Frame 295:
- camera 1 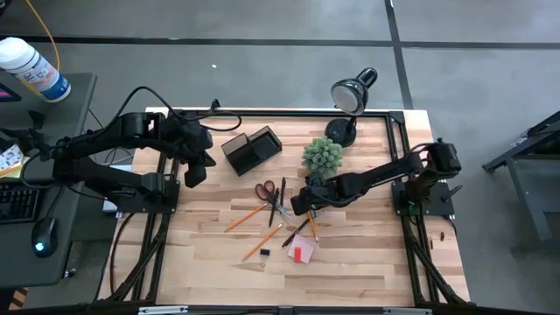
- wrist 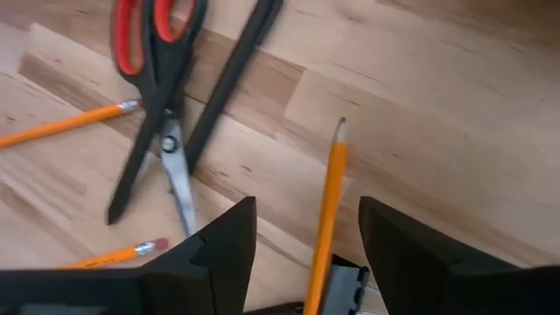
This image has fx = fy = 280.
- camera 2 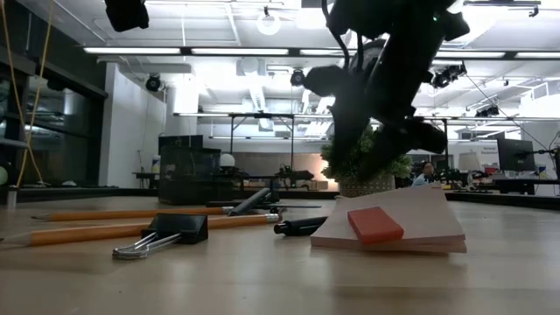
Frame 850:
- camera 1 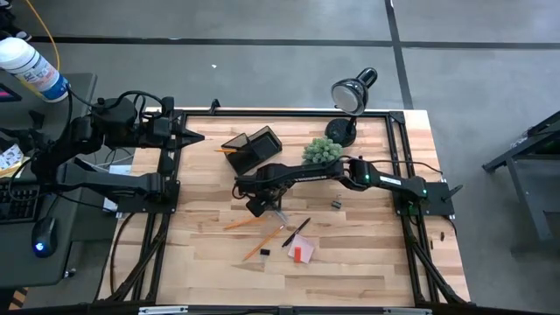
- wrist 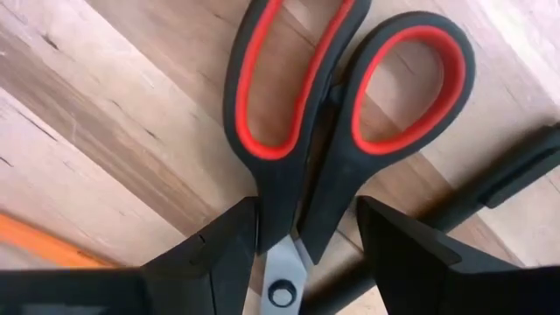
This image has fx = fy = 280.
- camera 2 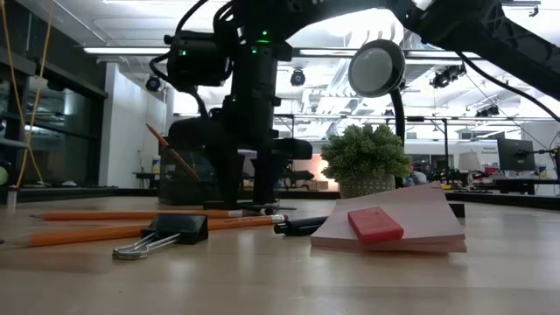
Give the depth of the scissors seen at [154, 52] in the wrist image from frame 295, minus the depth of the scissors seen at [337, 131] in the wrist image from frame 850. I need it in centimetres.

8.7 cm.

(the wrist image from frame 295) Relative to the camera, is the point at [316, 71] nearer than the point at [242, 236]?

No.

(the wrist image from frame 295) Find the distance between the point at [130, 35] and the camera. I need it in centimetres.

19.3 cm.

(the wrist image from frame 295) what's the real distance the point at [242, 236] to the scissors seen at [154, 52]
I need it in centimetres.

14.4 cm.

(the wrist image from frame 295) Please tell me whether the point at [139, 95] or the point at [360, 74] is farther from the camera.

The point at [139, 95].

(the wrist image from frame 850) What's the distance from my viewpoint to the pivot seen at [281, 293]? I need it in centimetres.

10.5 cm.

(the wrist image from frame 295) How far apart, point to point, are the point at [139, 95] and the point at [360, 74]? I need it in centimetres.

14.8 cm.

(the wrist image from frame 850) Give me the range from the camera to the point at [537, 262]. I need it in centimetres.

11.0 cm.

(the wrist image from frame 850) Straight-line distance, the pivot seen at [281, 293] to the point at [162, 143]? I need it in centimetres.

6.9 cm.

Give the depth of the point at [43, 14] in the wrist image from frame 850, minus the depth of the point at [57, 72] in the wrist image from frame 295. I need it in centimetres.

-13.7 cm.

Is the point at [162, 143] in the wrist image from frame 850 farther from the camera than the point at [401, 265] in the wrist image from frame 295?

Yes.

